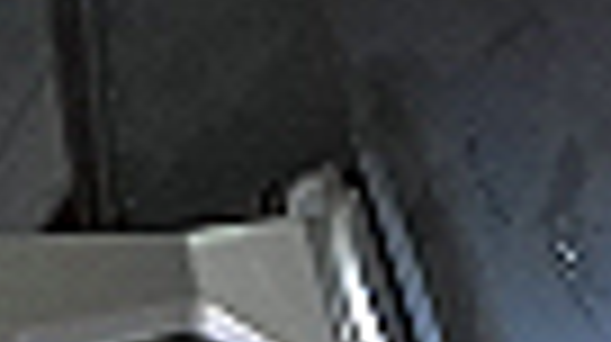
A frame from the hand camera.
Is it the case that point (x=606, y=229) lies farther from the camera than point (x=67, y=22)? Return a boolean. false
Point (x=85, y=94) — depth? Write numbers in words. twenty-one inches
Give an estimate of the distance between point (x=606, y=328) and point (x=606, y=229). Write numbers in words. two inches
